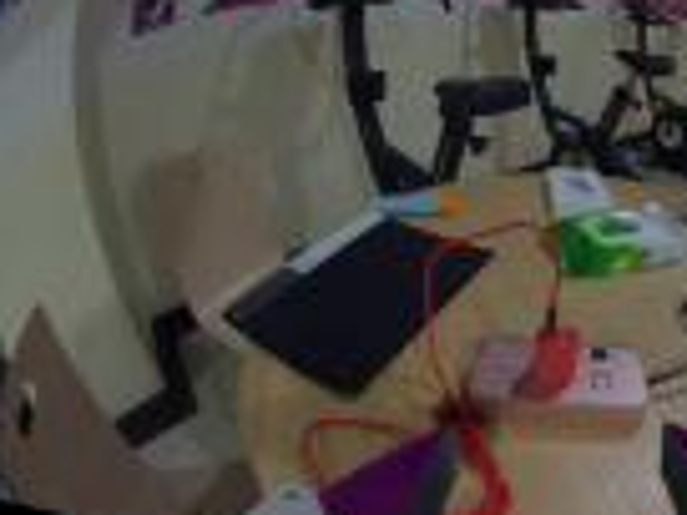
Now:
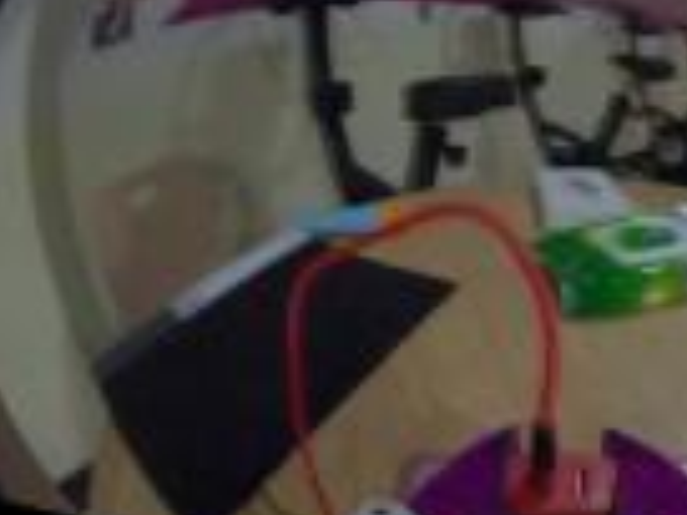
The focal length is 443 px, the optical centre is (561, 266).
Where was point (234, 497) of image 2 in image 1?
[373, 370]
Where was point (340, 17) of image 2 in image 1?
[374, 11]
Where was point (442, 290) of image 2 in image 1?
[485, 256]
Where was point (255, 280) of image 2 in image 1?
[353, 246]
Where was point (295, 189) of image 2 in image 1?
[325, 162]
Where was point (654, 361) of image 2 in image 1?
[614, 303]
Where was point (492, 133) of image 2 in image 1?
[505, 114]
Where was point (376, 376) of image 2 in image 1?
[451, 305]
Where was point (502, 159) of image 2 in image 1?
[513, 137]
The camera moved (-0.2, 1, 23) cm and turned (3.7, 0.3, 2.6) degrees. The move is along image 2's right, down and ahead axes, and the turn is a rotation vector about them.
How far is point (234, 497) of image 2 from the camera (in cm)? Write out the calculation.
In image 1: (373, 370)
Lens distortion: too large to triangulate
Estimated depth ≈ 16.6 cm
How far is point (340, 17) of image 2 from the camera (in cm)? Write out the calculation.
In image 1: (374, 11)
Lens distortion: too large to triangulate
Estimated depth ≈ 148.3 cm
